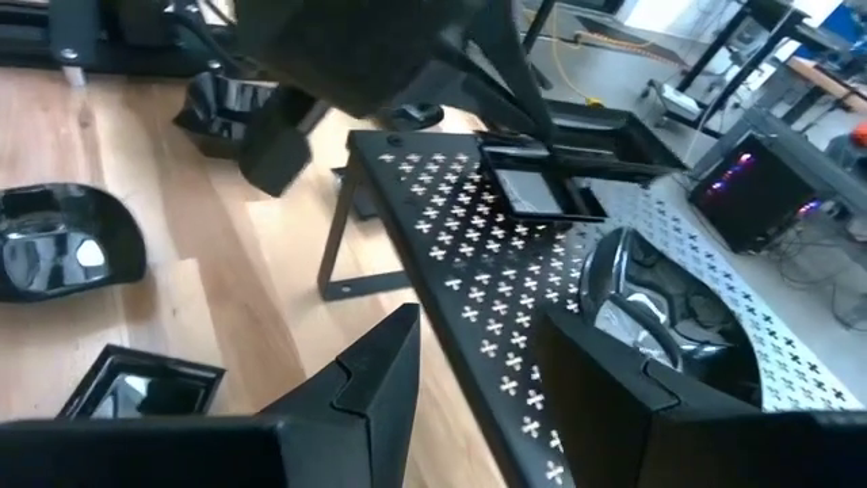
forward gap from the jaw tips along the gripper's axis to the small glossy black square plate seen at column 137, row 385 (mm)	91
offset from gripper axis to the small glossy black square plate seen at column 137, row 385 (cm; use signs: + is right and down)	-17.1, 9.4
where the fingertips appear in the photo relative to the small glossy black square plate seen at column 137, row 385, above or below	above
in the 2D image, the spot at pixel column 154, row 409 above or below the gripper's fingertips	below
